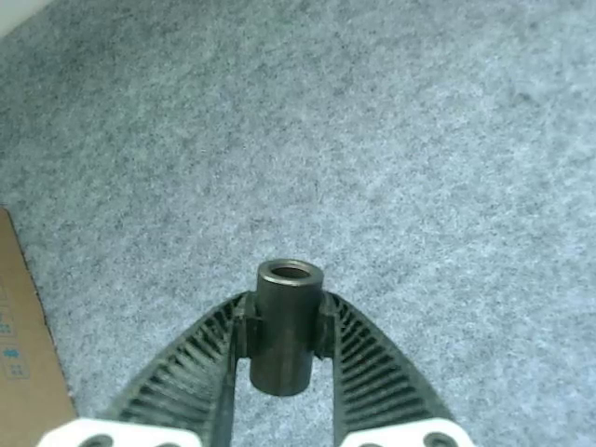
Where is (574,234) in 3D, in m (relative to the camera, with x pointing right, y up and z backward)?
(0.107, -0.004, -0.170)

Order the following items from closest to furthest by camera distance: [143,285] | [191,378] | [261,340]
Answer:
[191,378], [261,340], [143,285]

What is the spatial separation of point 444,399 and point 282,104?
162 mm

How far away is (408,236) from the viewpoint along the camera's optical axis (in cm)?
18.9

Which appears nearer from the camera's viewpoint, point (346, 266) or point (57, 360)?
point (346, 266)

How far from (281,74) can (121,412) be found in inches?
7.79

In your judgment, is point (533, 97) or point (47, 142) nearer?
point (533, 97)

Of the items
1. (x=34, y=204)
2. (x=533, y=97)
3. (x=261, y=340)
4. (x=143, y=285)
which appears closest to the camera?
(x=261, y=340)

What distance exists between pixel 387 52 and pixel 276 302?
161 mm

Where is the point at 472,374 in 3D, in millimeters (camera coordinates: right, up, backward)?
(65, -60, -167)

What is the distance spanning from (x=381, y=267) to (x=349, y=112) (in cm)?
8.2

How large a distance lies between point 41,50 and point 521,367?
13.92 inches

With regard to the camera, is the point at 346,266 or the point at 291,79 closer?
the point at 346,266

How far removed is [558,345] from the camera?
0.161 m

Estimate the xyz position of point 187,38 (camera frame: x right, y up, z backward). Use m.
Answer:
(-0.075, 0.115, -0.261)

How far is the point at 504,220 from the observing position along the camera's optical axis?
179 mm

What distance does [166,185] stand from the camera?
235 millimetres

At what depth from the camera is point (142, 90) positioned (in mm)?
261

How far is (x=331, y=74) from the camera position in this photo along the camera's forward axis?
0.224 meters

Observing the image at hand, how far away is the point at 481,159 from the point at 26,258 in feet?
0.844

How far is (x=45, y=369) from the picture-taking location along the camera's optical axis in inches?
8.32

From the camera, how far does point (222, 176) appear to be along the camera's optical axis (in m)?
0.226

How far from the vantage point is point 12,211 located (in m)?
0.263
